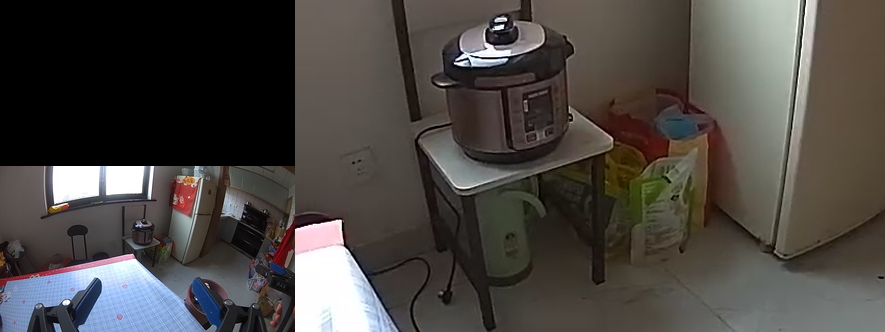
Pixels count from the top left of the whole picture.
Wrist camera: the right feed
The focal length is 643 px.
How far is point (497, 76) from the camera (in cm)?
128.4
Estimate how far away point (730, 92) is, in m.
1.717
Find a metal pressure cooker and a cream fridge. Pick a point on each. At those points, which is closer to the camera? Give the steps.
Metal pressure cooker: pixel (507, 92), depth: about 130.0 cm
Cream fridge: pixel (822, 66), depth: about 143.3 cm
Compare the depths: 130.0 < 143.3
Closer: metal pressure cooker
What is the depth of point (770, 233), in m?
1.730
